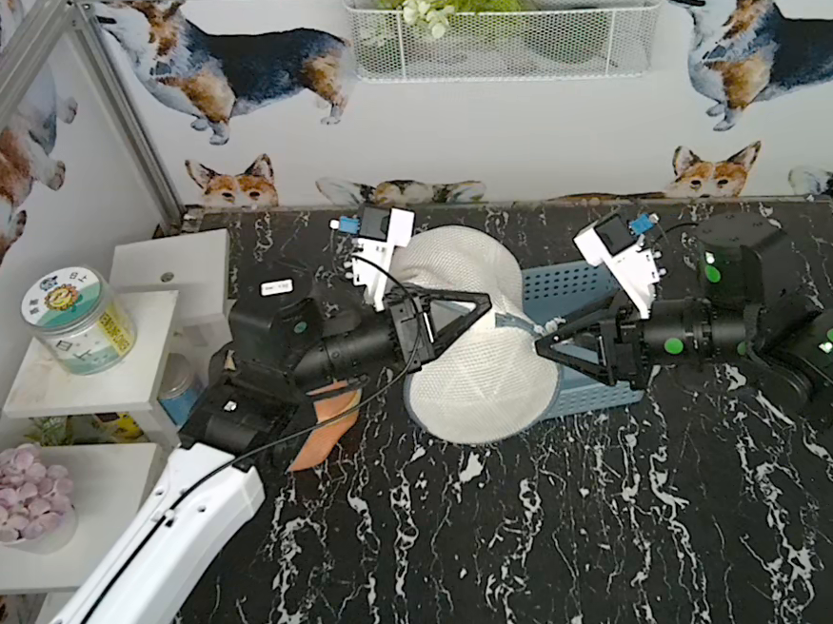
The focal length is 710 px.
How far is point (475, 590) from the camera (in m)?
0.84
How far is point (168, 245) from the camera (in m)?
0.99
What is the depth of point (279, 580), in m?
0.85
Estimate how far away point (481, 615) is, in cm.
82.1
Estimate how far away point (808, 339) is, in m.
0.53
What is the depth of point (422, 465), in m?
0.94
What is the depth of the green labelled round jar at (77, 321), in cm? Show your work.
Real span ~ 9.9 cm
Endpoints: (42, 356), (112, 286)
Span in pixels = sqrt((112 - 42)**2 + (356 - 286)**2) = 99 px
Depth = focal length * real span / span in pixels = 710 * 9.9 / 99 = 71.0 cm
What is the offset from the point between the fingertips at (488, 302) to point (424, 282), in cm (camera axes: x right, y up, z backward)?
-5.9, 1.8, 1.5
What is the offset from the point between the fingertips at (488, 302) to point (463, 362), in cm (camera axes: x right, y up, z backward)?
-2.4, -5.9, -1.4
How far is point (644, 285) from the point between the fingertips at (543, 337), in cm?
11.1
